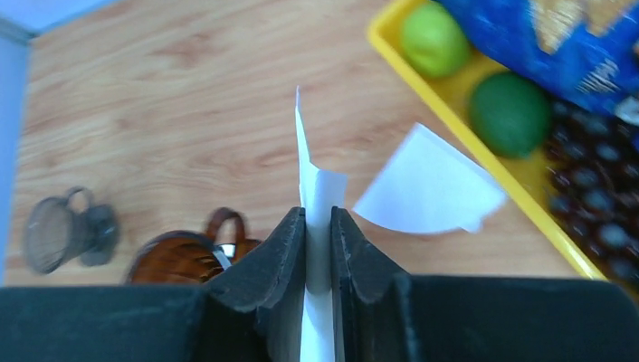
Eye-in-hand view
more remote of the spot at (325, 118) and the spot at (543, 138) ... spot at (325, 118)
